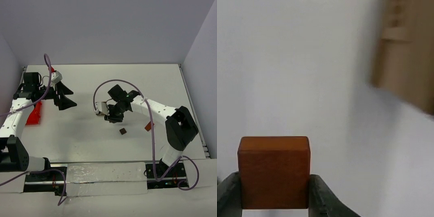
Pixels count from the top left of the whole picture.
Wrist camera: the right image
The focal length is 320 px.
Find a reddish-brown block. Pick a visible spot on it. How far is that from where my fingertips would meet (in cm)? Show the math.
Where the fingertips would meet: pixel (275, 180), depth ≈ 14.9 cm
Reddish-brown block: pixel (274, 172), depth ≈ 12.8 cm
Ahead = object depth − fingertip depth = 12.8 − 14.9 = -2.1 cm
Right of the fingertips ≈ 0.0 cm
Down from the fingertips ≈ -0.6 cm
Distance = √(ahead² + right² + down²) = √((-2.1)² + 0.0² + (-0.6)²) = 2.2 cm
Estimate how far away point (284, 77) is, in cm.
21.7
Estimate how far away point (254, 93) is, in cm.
21.9
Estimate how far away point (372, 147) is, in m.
0.24
